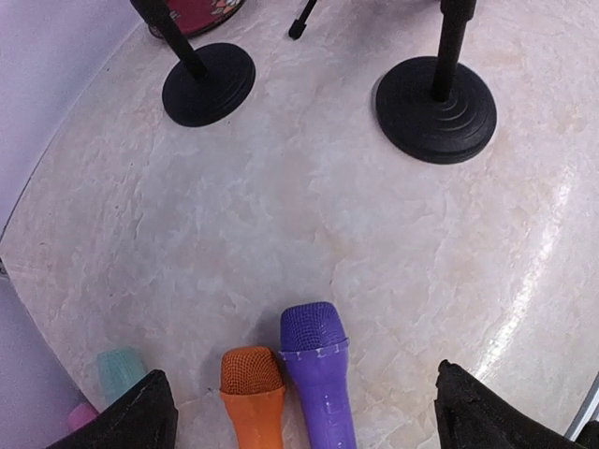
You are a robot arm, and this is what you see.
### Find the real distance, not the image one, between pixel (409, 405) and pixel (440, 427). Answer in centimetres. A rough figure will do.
Measured point to point, pixel (409, 405) and pixel (440, 427) are 16 cm apart.

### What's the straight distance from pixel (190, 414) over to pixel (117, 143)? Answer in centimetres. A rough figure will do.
The segment joining pixel (190, 414) and pixel (117, 143) has a length of 31 cm.

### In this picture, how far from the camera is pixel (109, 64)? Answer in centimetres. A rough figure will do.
The z-distance from the camera to pixel (109, 64) is 40 cm.

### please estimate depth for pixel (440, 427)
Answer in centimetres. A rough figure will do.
The depth of pixel (440, 427) is 9 cm.

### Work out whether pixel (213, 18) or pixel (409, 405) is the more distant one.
Of the two, pixel (213, 18) and pixel (409, 405), the farther is pixel (213, 18).

